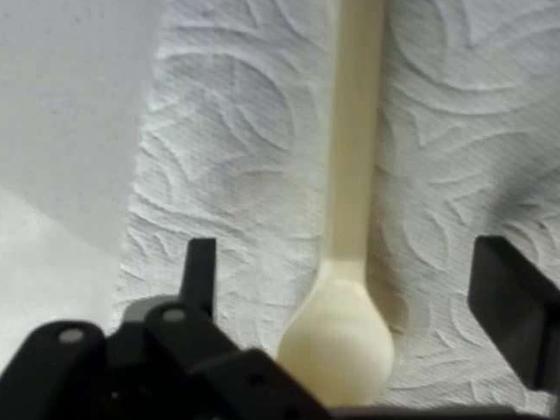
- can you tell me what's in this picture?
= a cream spoon lies on a white embossed paper towel, with black gripper parts showing at the left and right.
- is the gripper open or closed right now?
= the gripper is open.
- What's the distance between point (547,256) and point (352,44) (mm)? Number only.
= 86
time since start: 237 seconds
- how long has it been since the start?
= it's been 237 seconds since the start.
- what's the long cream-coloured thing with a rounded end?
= it's a spoon.
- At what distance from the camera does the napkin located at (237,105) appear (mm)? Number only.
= 149
